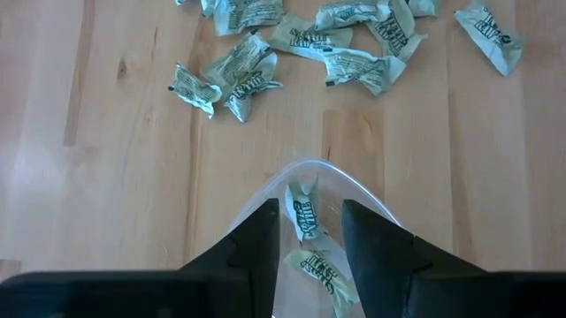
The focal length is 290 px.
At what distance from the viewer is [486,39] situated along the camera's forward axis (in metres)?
0.190

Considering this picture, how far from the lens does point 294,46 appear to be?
0.214 m

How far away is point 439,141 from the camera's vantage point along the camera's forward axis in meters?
0.195

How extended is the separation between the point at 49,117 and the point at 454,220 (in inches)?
13.02

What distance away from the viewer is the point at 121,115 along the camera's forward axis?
0.235 metres

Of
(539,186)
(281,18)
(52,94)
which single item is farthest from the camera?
(52,94)

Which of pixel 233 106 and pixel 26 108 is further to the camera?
pixel 26 108

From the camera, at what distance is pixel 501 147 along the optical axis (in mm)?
188

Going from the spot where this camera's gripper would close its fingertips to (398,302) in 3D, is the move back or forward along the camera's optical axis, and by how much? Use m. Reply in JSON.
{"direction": "back", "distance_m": 0.045}

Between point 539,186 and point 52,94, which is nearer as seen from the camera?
point 539,186

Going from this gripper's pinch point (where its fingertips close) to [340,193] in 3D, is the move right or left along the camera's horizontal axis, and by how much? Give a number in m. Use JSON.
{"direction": "right", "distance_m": 0.028}

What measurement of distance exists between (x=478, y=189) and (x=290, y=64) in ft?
0.517

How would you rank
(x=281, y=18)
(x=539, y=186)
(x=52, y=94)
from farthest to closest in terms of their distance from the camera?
(x=52, y=94)
(x=281, y=18)
(x=539, y=186)

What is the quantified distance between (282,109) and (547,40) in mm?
187

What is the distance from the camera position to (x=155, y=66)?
237mm

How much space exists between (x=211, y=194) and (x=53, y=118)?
0.162 metres

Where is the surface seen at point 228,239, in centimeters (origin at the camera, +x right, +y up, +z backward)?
(-1.4, -2.0, -7.2)

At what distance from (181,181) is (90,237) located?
0.087 m

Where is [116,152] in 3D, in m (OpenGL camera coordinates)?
(-0.138, 0.007, -0.231)

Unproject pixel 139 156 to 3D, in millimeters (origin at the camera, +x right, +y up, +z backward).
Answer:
(-117, 4, -228)

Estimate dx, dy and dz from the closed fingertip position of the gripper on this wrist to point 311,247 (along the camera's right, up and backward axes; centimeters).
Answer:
(0.8, -4.0, -8.6)

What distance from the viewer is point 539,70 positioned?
0.627 ft

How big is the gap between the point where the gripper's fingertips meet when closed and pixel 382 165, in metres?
0.107

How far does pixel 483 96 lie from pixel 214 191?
201mm

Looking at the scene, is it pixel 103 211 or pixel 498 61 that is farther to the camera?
pixel 103 211

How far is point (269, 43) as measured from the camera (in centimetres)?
21.8

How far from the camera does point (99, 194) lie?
229 millimetres
